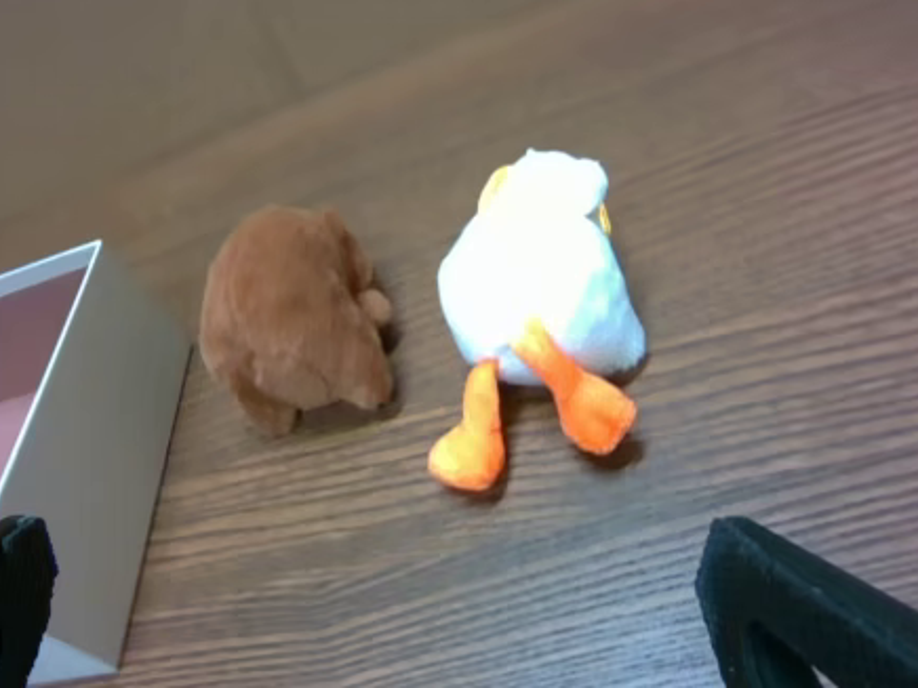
### With x increasing toward the image's left edge, which of the brown plush @ <302, 341> or the duck @ <542, 291> has the smaller x?
the duck

### If you average the pixel positions of the brown plush @ <302, 341> and the duck @ <542, 291>, is the result to the right or left of the brown plush @ <302, 341>?
right

